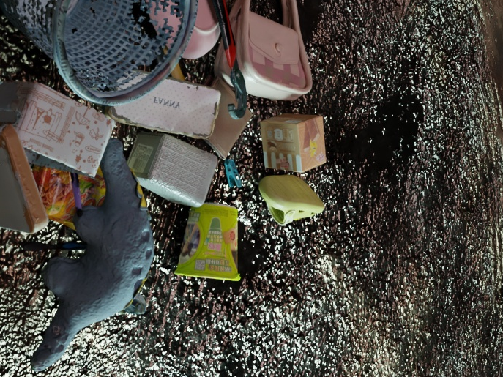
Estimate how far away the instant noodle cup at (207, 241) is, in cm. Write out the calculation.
Opposite edges: (207, 202), (207, 278)
Physical size: about 12.8 cm
Apparent size = 278 - 202 = 76 px
Focal length: about 670 px
Depth = focal length * physical size / apparent size = 670 * 12.8 / 76 = 112.8 cm
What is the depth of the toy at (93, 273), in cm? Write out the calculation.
Opposite edges: (133, 174), (34, 370)
Physical size: about 31.4 cm
Apparent size = sqrt((133 - 34)^2 + (370 - 174)^2) = 220 px
Depth = focal length * physical size / apparent size = 670 * 31.4 / 220 = 95.6 cm
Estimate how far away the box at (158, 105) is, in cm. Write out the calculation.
Opposite edges: (107, 108), (213, 130)
Physical size: about 16.6 cm
Apparent size = sqrt((213 - 107)^2 + (130 - 108)^2) = 108 px
Depth = focal length * physical size / apparent size = 670 * 16.6 / 108 = 103.0 cm
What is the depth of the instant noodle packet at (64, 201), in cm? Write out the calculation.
Opposite edges: (37, 186), (105, 186)
Physical size: about 9.9 cm
Apparent size = 105 - 37 = 68 px
Depth = focal length * physical size / apparent size = 670 * 9.9 / 68 = 97.5 cm
